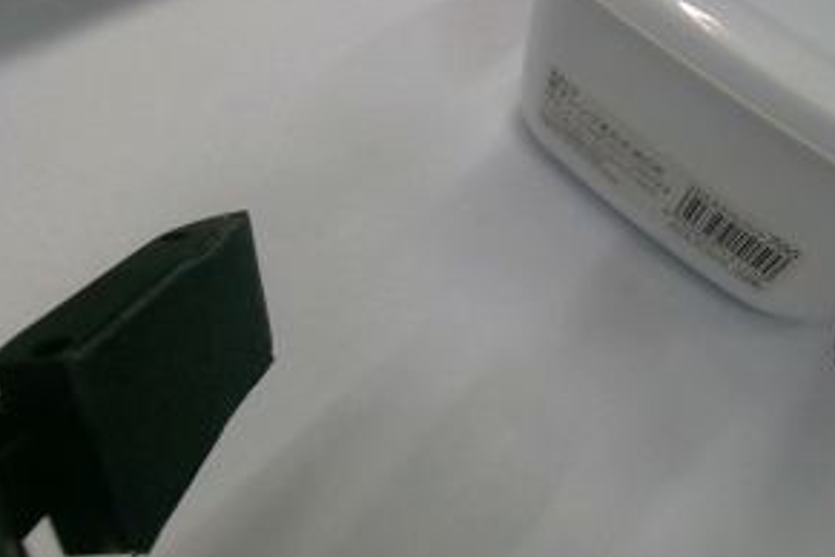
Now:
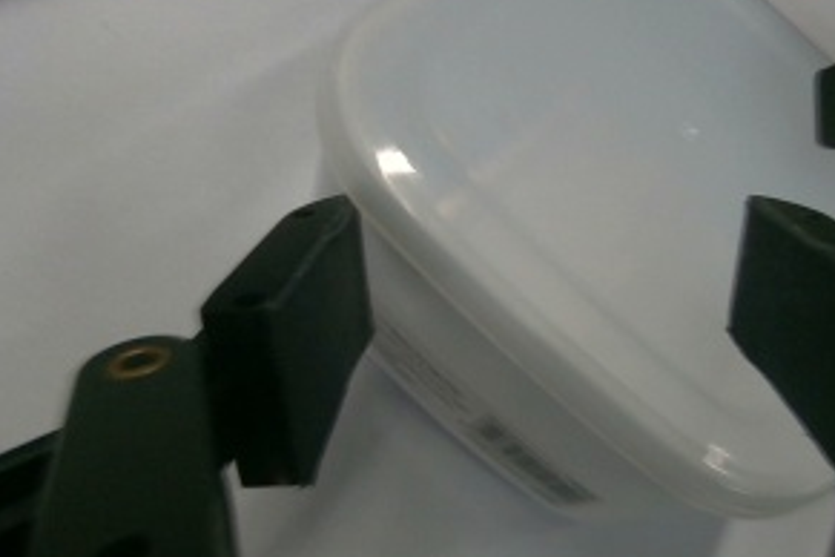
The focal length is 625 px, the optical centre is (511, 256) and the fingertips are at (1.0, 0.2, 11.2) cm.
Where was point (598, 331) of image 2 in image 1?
[807, 59]
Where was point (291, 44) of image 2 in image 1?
out of view
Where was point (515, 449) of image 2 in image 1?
[716, 221]
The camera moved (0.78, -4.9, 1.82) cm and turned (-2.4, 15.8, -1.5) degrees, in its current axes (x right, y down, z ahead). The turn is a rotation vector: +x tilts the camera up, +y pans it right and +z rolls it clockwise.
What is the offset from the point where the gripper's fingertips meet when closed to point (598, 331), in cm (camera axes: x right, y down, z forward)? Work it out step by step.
Same point in image 1: (807, 59)
Lens distortion: small
Corrected for the turn = (807, 59) rotated by (2.4, -15.8, 1.5) degrees = (623, 53)
Parallax in y = 53 - 331 = -278 px
Pixels from centre = 53 - 256 = -203 px
Depth = (focal length × move down - pixels from centre × move ahead) / parallax = (625 × (-4.9) - (-203) × 1.82) / (-278) = (-3062.5 - (-369.46)) / (-278) = -2693.04 / (-278) = 9.7 cm
Right of the camera = (x - centre x) × depth / focal length = (598 - 511) × 9.7 / 625 = 1.4 cm
Down from the camera = (y - centre y) × depth / focal length = (331 - 256) × 9.7 / 625 = 1.2 cm
Offset = (right, down, depth) - fingertips = (1.4, 1.2, 9.7) - (1.0, 0.2, 11.2) = (0.4, 1.0, -1.5) cm
Would the fingertips close on that exact spot? yes
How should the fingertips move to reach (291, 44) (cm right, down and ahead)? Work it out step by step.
Same point in image 1: out of view, so can't triangulate
Estimated depth ≈ 18.1 cm
Right of the camera = (x - centre x) × depth / focal length = (291 - 511) × 18.1 / 625 = -6.4 cm
Down from the camera = (y - centre y) × depth / focal length = (44 - 256) × 18.1 / 625 = -6.1 cm
Offset = (right, down, depth) - fingertips = (-6.4, -6.1, 18.1) - (1.0, 0.2, 11.2) = (-7.4, -6.3, 6.9) cm
Would the fingertips close on that exact spot? no
